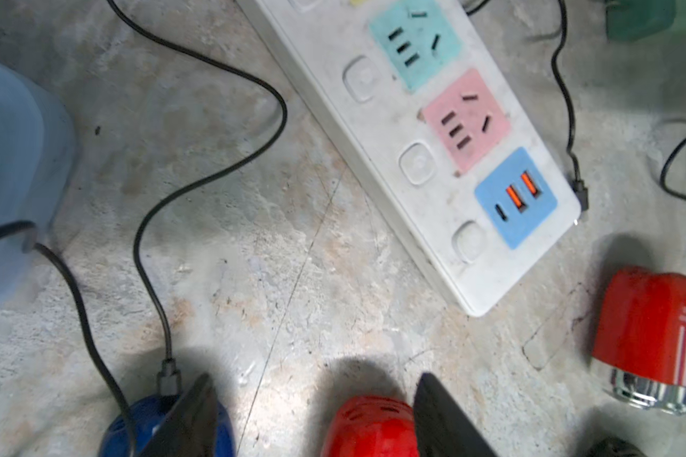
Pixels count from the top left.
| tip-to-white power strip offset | right 3.3 centimeters, up 5.9 centimeters, forward 9.8 centimeters |
